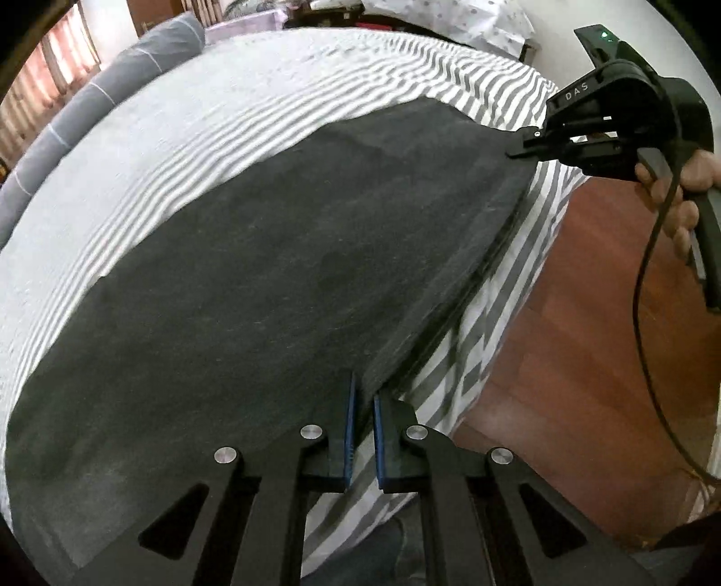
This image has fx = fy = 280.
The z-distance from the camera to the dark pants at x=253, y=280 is 14.5 centimetres.
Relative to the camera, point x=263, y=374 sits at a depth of 12.4 centimetres.
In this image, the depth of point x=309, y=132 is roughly 20.2 centimetres.
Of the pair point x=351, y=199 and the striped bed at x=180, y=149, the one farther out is the striped bed at x=180, y=149.
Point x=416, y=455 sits 7.0 centimetres from the camera.
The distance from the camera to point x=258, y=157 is 19.0 centimetres.
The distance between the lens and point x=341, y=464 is 6.7 centimetres.
